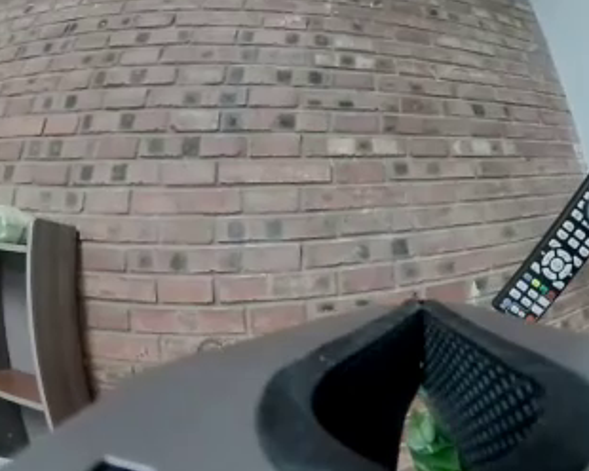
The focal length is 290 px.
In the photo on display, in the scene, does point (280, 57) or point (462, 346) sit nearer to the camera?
point (462, 346)

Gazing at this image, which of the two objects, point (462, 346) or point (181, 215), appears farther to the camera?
point (181, 215)

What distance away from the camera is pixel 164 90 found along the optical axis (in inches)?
26.49

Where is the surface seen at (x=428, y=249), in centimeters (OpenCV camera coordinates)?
(29.4, 4.3, 61.1)

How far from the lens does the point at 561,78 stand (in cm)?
61.6

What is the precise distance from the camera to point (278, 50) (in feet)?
2.178

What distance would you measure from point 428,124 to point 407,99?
0.087 m

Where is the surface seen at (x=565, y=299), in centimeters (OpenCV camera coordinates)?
(71.8, 23.8, 58.4)

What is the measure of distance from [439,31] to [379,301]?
80.3 cm

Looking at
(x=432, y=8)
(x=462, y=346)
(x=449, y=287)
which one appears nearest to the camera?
(x=462, y=346)

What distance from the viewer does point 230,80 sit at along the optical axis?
664mm

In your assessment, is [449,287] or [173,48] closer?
[449,287]

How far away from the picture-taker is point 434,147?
0.625 metres

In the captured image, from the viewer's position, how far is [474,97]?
24.76 inches

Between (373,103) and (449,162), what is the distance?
9.74 inches

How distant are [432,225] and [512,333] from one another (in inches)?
23.42

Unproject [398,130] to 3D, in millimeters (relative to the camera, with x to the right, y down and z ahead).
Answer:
(239, -253, 633)

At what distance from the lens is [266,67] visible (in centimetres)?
66.2

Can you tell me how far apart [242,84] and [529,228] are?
83.6 centimetres

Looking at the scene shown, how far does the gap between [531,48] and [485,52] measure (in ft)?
0.823

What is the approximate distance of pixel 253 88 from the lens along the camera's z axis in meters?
0.659

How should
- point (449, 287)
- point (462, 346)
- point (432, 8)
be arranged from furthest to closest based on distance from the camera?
point (432, 8) → point (449, 287) → point (462, 346)

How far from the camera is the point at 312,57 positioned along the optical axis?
0.658 meters
